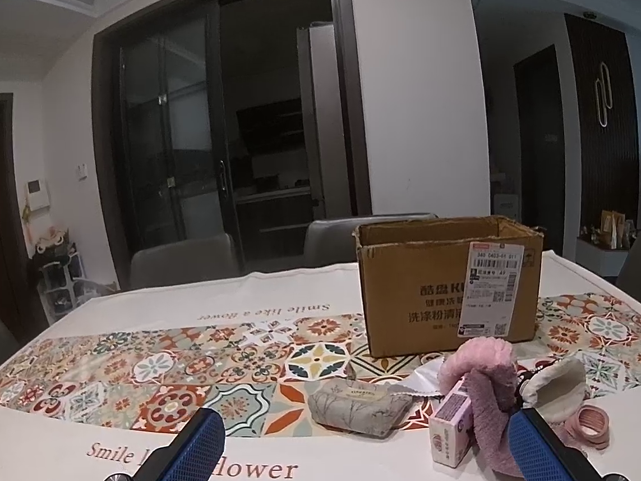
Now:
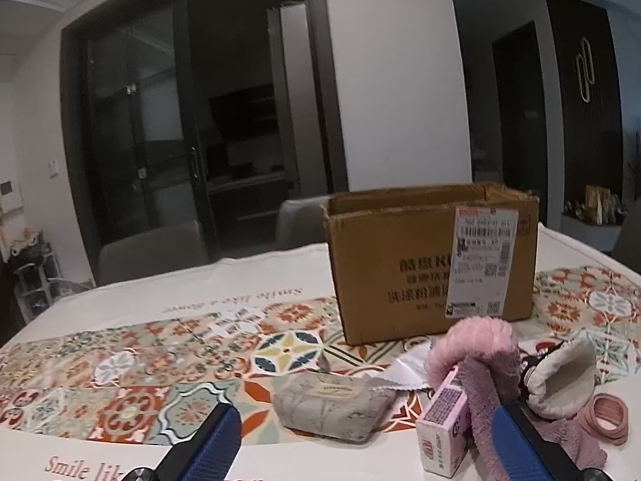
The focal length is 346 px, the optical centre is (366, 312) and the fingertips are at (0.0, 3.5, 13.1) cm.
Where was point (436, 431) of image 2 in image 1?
[444, 427]
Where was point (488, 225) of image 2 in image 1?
[497, 258]
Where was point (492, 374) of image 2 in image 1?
[493, 384]
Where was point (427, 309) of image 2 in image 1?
[442, 329]
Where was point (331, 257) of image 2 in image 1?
[362, 282]
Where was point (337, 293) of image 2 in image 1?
[365, 313]
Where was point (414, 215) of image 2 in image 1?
[434, 248]
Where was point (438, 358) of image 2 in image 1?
[448, 370]
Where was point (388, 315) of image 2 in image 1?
[408, 333]
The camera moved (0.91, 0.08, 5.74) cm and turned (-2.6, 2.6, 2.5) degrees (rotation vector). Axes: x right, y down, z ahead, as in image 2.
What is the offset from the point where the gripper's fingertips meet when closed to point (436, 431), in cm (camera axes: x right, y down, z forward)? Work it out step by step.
Same point in image 1: (444, 427)
Lens distortion: small
With the camera's turn undone = (444, 427) rotated by (2.6, -2.6, -2.5) degrees = (431, 406)
Shift in y = 406 - 431 = -25 px
Pixels from centre = 406 - 312 = 94 px
Depth = (focal length · move down - pixels from centre · move ahead) / shift = (346 · 0.08 - 94 · 5.74) / (-25) = (27.68 - 539.56) / (-25) = -511.88 / (-25) = 20.5 cm
Right of the camera ≈ 4.4 cm
Down from the camera ≈ 7.5 cm
From the fingertips = (right, down, depth) - fingertips = (4.4, 7.5, 20.5) - (0.0, 3.5, 13.1) = (4.4, 4.0, 7.4) cm
Between the fingers? no
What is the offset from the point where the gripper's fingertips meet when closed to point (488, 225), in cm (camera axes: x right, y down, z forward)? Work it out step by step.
Same point in image 1: (497, 258)
Lens distortion: too large to triangulate
Estimated depth ≈ 33.3 cm
Right of the camera ≈ 12.6 cm
Down from the camera ≈ -9.0 cm
From the fingertips = (right, down, depth) - fingertips = (12.6, -9.0, 33.3) - (0.0, 3.5, 13.1) = (12.6, -12.5, 20.2) cm
Between the fingers? no
